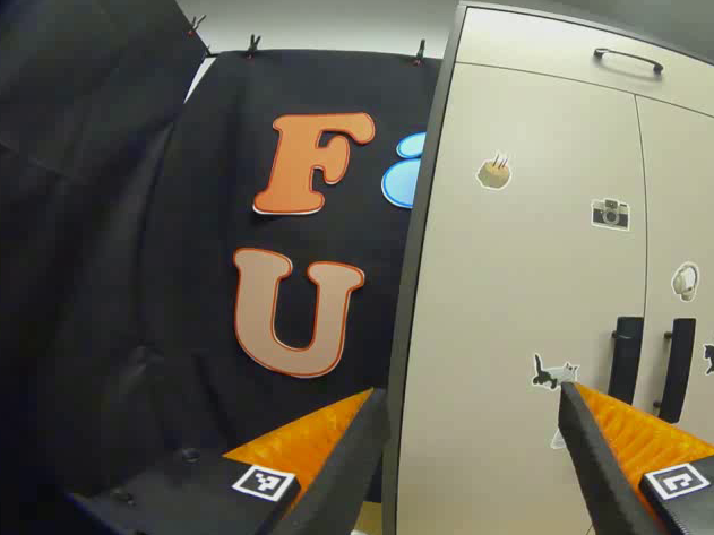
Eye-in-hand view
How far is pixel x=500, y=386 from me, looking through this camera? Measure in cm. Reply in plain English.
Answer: That's 32.4 centimeters.
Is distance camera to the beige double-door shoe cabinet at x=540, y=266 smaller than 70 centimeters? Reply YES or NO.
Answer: YES.
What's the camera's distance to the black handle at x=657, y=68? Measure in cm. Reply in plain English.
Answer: 30.3 centimeters or so.
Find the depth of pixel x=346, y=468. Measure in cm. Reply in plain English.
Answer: About 10.1 centimeters.
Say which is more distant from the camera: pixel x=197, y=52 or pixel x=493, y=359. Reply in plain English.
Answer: I think pixel x=197, y=52.
